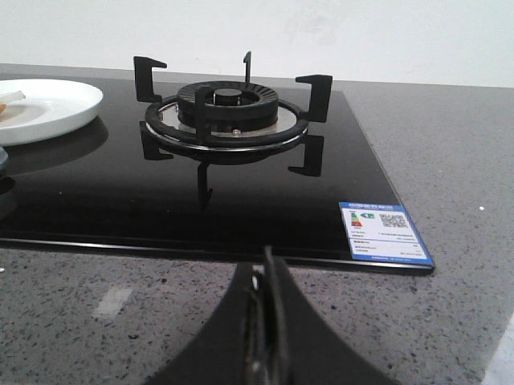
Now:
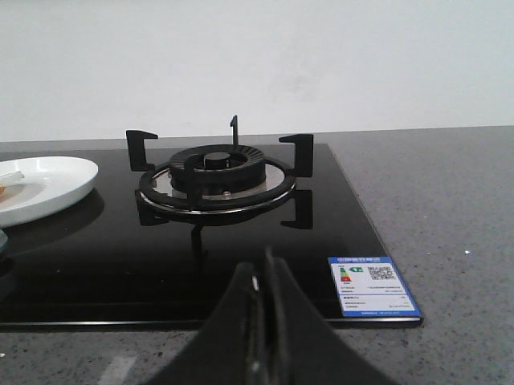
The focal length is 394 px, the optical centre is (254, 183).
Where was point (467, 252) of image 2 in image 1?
[481, 208]
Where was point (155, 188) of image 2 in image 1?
[161, 120]
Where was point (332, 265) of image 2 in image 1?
[343, 209]
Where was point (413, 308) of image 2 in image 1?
[425, 256]
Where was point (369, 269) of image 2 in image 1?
[381, 216]
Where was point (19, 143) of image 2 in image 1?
[20, 66]
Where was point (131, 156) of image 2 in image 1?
[137, 84]
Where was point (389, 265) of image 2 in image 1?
[402, 214]
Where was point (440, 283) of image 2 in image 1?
[452, 236]
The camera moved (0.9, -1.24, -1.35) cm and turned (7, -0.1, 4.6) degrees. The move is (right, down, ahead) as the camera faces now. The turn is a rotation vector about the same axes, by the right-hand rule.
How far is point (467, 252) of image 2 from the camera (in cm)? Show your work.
Match in image 1: (481, 208)
Lens distortion: small
With the camera's turn undone = (481, 208) rotated by (-7, 0.1, -4.6) degrees = (488, 238)
Shift in x = 488 - 467 = 21 px
Pixels from centre = 488 - 254 = 234 px
Depth = (focal length · move right - pixels from centre · move ahead) / shift = (394 · 0.9 - 234 · (-1.35)) / 21 = (354.6 - (-315.9)) / 21 = 670.5 / 21 = 31.9 cm
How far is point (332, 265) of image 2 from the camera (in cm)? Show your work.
Match in image 1: (343, 209)
Lens distortion: small
With the camera's turn undone = (343, 209) rotated by (-7, 0.1, -4.6) degrees = (349, 251)
Shift in x = 349 - 332 = 17 px
Pixels from centre = 349 - 254 = 95 px
Depth = (focal length · move right - pixels from centre · move ahead) / shift = (394 · 0.9 - 95 · (-1.35)) / 17 = (354.6 - (-128.25)) / 17 = 482.85 / 17 = 28.4 cm
